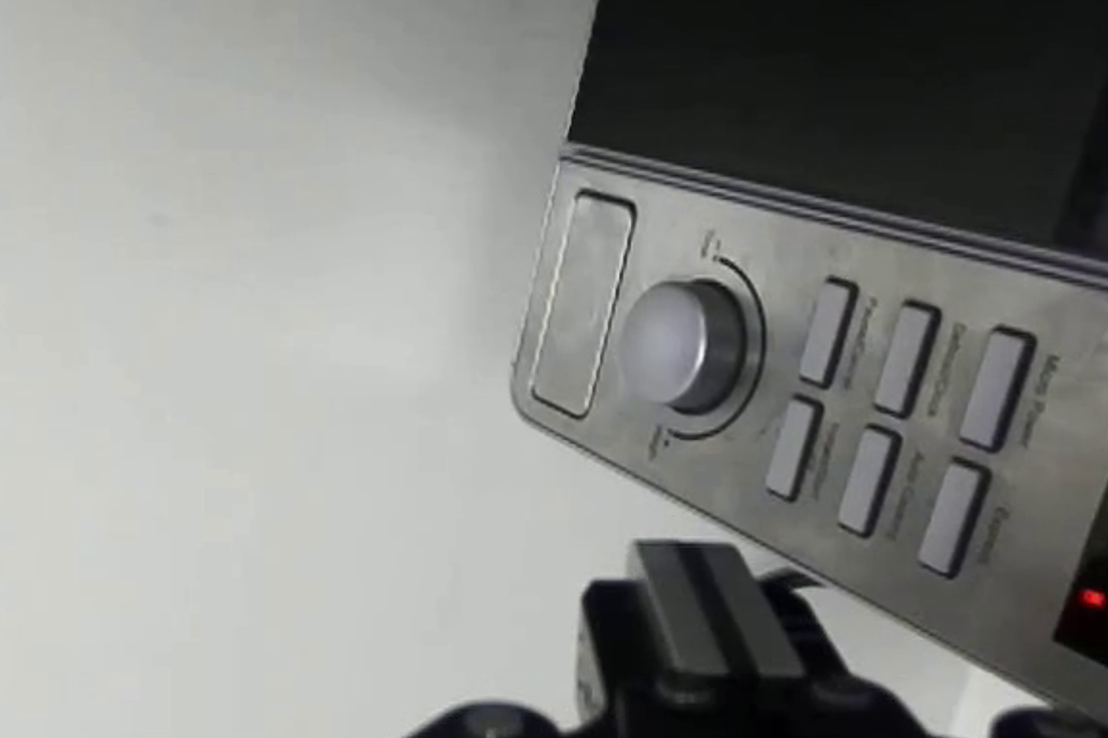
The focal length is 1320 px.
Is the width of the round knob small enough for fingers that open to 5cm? Yes
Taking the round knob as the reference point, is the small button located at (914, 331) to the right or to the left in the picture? Right
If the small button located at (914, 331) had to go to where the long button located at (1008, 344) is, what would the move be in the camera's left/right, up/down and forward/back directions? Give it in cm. 1.2cm right / 0.4cm down / 1.7cm back
